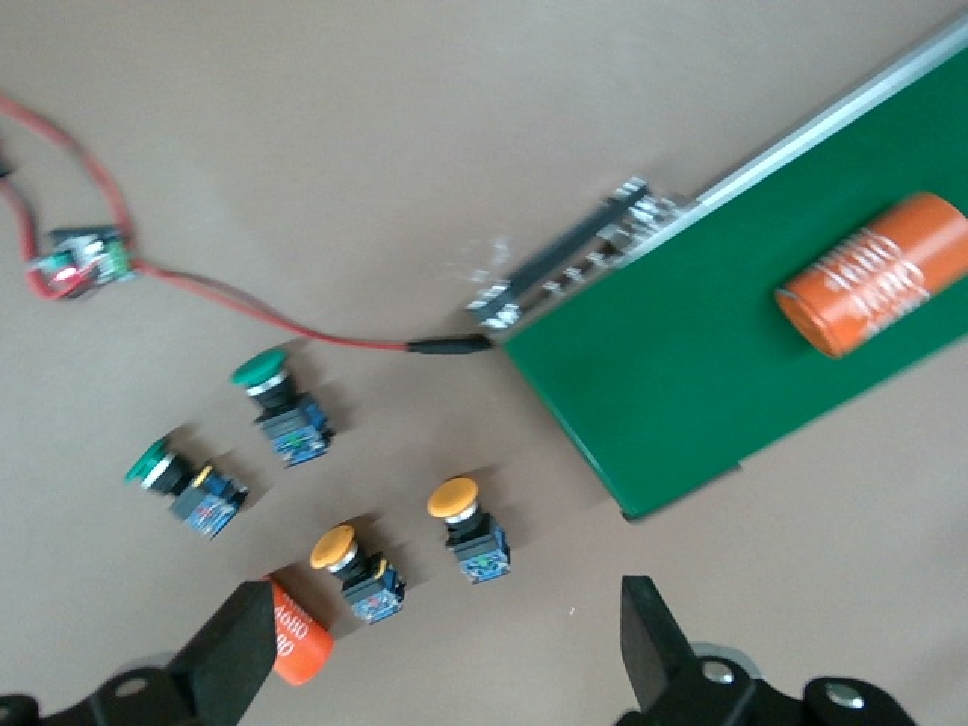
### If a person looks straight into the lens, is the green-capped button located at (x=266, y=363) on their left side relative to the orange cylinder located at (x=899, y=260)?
No

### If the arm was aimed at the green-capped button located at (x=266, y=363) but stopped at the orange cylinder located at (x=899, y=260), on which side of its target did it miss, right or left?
Right

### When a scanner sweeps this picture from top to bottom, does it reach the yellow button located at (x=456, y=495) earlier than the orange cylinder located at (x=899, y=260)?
No

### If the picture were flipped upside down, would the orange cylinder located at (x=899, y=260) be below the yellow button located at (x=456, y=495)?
Yes

